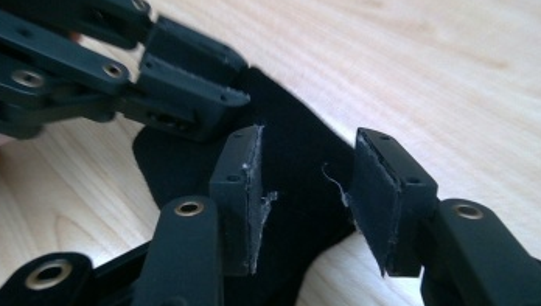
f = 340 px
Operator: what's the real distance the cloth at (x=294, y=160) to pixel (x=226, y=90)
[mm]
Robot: Approximately 40 millimeters.
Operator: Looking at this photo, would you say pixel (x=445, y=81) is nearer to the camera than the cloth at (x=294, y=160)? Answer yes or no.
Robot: No.
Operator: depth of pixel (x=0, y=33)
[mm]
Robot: Approximately 90 millimeters.
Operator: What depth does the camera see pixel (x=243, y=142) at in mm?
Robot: Approximately 87 millimeters.
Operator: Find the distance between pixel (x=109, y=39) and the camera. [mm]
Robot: Approximately 137 millimeters.
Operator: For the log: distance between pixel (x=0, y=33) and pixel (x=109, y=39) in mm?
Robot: Approximately 50 millimeters.
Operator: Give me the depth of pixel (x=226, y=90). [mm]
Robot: Approximately 112 millimeters.
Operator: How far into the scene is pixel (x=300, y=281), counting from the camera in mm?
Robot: Approximately 130 millimeters.
